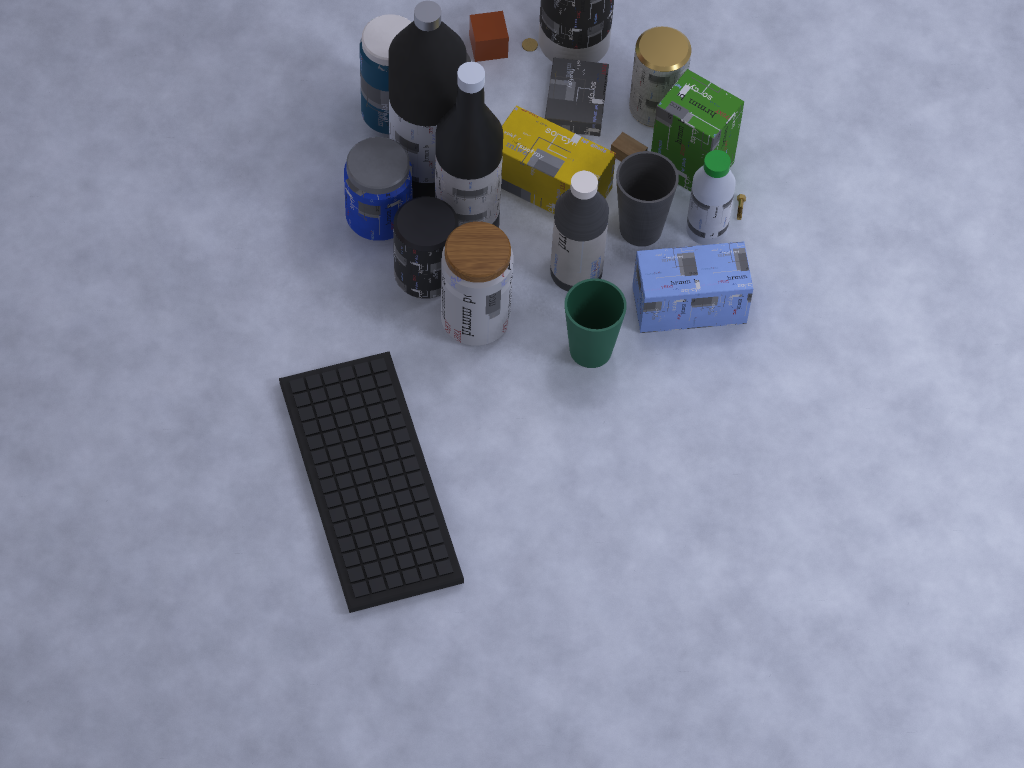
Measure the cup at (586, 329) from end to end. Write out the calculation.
Real size: about 10.2 cm
Edge pixels: (576, 362), (603, 280)
Size in pixels = sqrt((603 - 576)^2 + (362 - 280)^2) = 86 px
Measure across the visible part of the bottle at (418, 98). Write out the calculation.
Real size: about 7.2 cm
Edge pixels: (389, 92), (451, 106)
Size in pixels = sqrt((451 - 389)^2 + (106 - 92)^2) = 64 px
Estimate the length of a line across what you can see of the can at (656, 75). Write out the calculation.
Real size: about 5.6 cm
Edge pixels: (632, 73), (678, 78)
Size in pixels = sqrt((678 - 632)^2 + (78 - 73)^2) = 46 px
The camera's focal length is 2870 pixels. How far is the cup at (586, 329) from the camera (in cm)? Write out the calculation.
Distance = focal length * real size / size in pixels = 2870 * 10.2 / 86 = 340.4 cm
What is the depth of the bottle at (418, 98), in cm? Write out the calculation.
Distance = focal length * real size / size in pixels = 2870 * 7.2 / 64 = 322.9 cm
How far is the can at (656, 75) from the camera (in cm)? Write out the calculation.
Distance = focal length * real size / size in pixels = 2870 * 5.6 / 46 = 349.4 cm
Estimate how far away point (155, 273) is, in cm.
333.3
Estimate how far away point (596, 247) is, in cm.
326.2
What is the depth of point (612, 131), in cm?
345.2
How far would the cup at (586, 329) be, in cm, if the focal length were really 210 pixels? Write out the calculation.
Distance = focal length * real size / size in pixels = 210 * 10.2 / 86 = 24.9 cm
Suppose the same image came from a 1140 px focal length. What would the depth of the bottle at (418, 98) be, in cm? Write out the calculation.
Distance = focal length * real size / size in pixels = 1140 * 7.2 / 64 = 128.2 cm
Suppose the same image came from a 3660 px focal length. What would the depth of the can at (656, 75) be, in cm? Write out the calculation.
Distance = focal length * real size / size in pixels = 3660 * 5.6 / 46 = 445.6 cm
